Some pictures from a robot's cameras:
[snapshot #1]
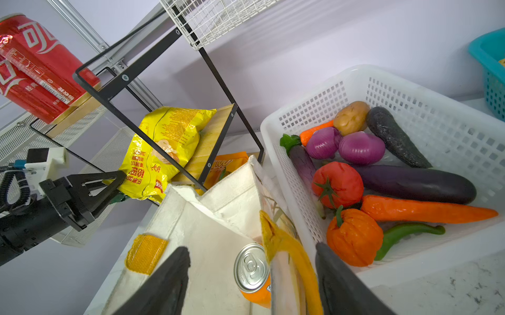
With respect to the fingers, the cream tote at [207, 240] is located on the left.
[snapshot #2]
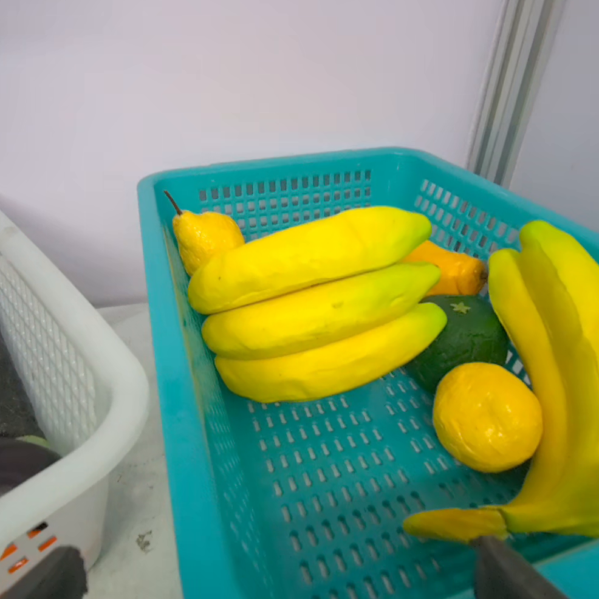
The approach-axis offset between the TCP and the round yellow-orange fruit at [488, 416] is 0.112 m.
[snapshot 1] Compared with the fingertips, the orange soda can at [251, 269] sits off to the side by 0.005 m right.
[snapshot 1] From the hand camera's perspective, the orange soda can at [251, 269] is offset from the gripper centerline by 0.144 m down.
